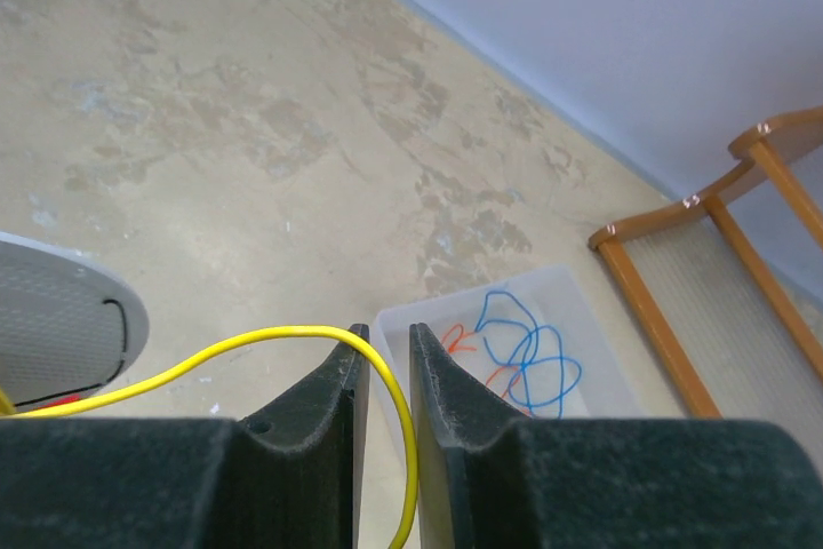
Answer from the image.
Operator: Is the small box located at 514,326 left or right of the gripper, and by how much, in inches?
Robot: Right by 4.1 inches.
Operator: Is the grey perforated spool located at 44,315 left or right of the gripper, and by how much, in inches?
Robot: Left by 4.7 inches.
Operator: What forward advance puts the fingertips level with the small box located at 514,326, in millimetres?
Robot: 154 millimetres.
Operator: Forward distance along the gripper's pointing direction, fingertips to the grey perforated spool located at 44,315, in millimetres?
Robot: 16 millimetres.
